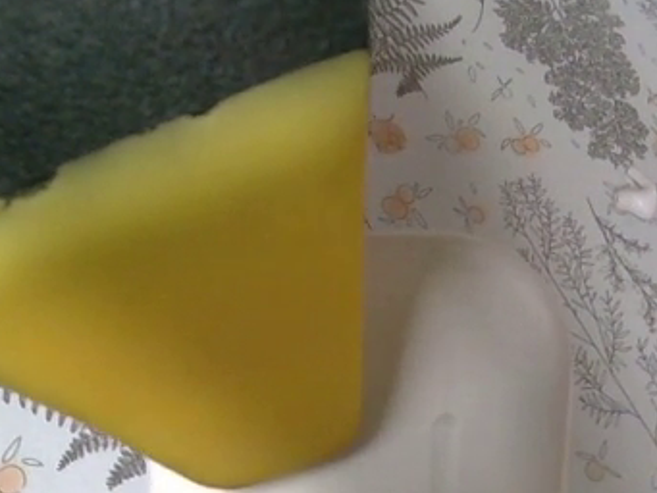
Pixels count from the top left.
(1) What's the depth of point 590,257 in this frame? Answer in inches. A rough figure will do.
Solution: 15
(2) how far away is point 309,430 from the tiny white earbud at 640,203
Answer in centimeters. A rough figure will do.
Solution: 38
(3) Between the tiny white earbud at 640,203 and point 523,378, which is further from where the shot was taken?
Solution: tiny white earbud at 640,203
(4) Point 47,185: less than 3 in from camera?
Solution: Yes.
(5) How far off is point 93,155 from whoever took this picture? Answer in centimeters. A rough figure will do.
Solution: 5
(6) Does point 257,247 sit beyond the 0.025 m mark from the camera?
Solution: Yes.
